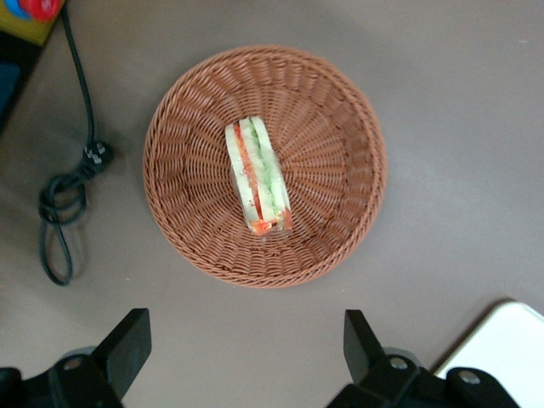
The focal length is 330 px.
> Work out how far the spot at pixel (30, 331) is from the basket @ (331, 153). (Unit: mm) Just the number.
534
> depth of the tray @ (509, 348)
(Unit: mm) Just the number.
491
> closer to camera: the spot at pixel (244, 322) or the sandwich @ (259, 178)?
sandwich @ (259, 178)
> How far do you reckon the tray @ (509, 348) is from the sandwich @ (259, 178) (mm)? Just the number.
461
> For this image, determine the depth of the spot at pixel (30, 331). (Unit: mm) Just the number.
512
